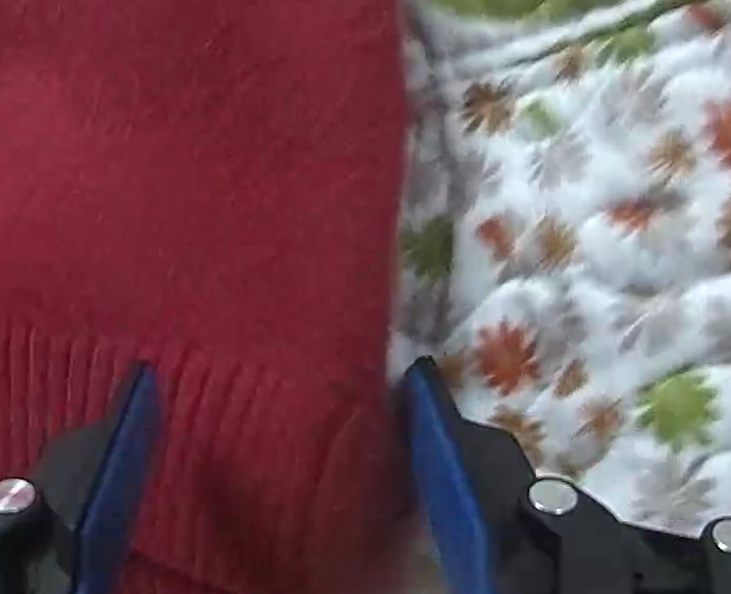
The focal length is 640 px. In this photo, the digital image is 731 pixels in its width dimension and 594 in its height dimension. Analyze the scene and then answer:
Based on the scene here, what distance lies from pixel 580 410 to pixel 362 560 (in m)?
0.063

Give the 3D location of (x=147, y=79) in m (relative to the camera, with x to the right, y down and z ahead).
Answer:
(-0.057, -0.058, 0.155)

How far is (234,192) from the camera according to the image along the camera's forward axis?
14.7 cm

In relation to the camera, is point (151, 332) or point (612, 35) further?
point (151, 332)

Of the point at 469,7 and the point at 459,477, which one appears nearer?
the point at 459,477

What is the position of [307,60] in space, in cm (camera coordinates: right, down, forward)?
(-1.3, -5.4, 13.9)

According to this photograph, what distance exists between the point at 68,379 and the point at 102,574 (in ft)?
0.286

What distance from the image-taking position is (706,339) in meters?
0.109

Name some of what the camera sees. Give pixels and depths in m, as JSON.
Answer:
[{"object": "sweater", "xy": [72, 41], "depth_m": 0.165}]

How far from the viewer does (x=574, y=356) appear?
0.120 meters

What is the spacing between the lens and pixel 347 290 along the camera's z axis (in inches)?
5.33

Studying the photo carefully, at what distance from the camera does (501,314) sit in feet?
0.418

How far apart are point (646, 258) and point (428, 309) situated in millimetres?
50

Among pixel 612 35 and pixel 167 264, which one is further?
pixel 167 264

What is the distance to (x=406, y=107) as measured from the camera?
14.3cm

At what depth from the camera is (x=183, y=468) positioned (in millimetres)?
137

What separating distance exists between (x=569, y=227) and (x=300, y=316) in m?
0.059

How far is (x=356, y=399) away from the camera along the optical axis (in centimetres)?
13.2
